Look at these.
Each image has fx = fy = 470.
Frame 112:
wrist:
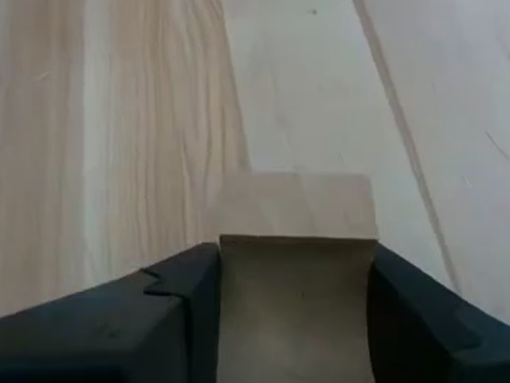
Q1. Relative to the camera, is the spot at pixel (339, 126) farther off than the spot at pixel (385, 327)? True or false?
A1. true

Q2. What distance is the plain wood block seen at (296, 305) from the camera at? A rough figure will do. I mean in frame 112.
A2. 9 cm from the camera.

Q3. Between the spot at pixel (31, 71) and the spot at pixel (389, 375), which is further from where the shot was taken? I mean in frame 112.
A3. the spot at pixel (31, 71)

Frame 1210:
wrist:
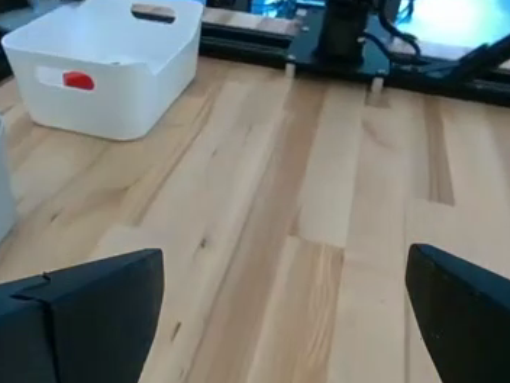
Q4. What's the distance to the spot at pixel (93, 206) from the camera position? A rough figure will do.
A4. It's about 37 cm away.

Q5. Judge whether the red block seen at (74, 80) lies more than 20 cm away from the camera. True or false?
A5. true

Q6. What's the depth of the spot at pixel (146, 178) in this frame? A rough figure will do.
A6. The camera is 40 cm from the spot at pixel (146, 178).

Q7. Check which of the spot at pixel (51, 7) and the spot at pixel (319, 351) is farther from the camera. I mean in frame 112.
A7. The spot at pixel (51, 7), by depth.

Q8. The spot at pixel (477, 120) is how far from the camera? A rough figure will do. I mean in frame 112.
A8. About 14 cm from the camera.

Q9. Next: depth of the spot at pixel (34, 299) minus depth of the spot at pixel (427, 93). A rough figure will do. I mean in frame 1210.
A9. Roughly -51 cm.

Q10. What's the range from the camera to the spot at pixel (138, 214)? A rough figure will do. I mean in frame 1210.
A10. It's about 37 cm away.

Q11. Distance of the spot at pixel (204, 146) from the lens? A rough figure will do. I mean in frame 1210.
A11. 45 cm.

